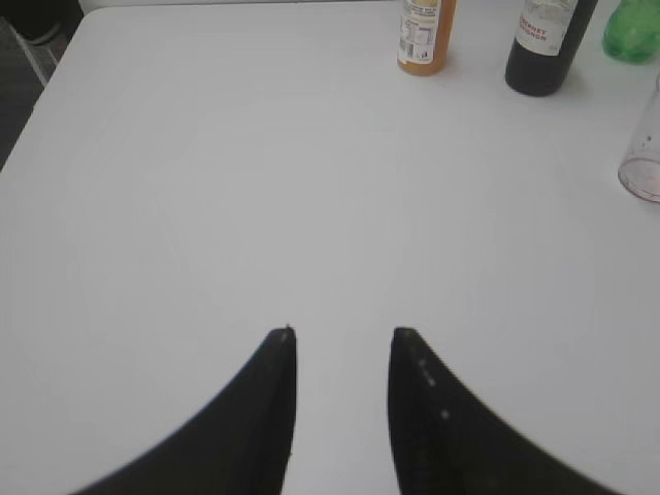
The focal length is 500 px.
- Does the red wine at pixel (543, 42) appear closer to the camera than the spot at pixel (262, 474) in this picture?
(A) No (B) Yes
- A
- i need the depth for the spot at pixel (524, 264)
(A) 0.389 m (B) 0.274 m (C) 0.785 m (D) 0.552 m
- A
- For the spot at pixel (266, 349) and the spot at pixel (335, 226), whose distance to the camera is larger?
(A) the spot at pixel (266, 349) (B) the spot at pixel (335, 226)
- B
